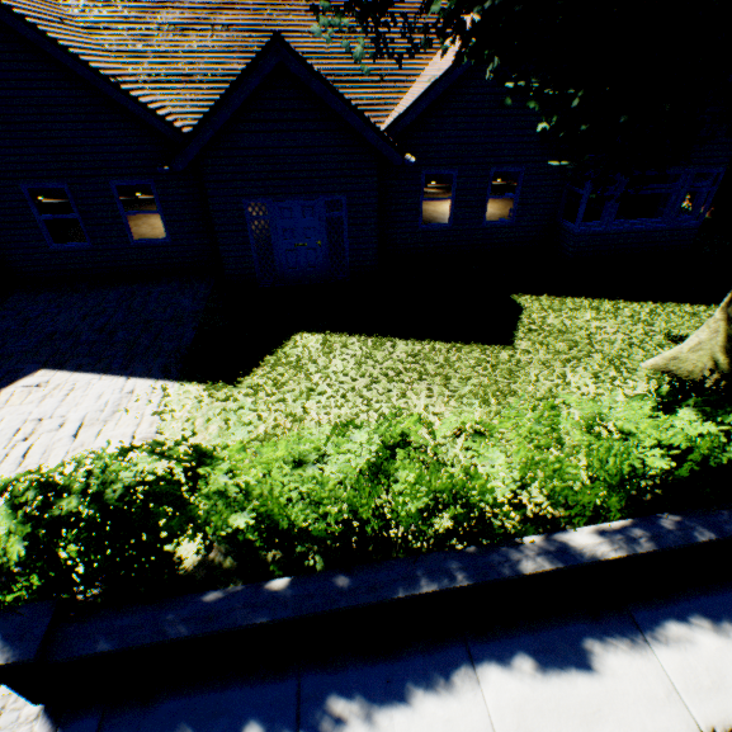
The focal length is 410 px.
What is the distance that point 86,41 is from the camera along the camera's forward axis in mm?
9695

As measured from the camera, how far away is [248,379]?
7.77 metres

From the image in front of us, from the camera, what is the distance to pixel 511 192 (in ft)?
64.8

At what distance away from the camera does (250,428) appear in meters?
6.71

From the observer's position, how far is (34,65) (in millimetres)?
8828

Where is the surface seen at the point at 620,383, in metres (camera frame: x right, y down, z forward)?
(4.78, 0.33, 7.48)

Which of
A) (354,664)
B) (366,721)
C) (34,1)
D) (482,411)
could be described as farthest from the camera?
(34,1)

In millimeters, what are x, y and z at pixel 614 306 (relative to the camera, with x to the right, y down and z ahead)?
(6225, -1491, 9969)

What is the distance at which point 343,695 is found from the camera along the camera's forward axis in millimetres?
3728

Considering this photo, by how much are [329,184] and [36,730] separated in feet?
33.1

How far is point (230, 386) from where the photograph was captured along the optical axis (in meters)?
7.51

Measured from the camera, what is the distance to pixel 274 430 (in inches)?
262

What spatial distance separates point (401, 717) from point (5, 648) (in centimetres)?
329

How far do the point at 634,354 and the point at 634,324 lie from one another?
4.47 ft

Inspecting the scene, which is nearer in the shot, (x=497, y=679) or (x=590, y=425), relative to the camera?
(x=497, y=679)

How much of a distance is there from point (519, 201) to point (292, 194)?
6787mm

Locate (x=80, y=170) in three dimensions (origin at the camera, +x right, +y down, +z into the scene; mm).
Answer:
(-6941, -4762, 10049)

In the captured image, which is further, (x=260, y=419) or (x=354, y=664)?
(x=260, y=419)

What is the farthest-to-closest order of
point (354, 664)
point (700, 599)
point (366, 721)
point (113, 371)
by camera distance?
1. point (113, 371)
2. point (700, 599)
3. point (354, 664)
4. point (366, 721)

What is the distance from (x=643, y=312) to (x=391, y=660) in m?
9.48

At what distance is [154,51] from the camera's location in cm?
1036

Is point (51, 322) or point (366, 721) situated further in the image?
point (51, 322)

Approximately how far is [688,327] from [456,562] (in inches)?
339
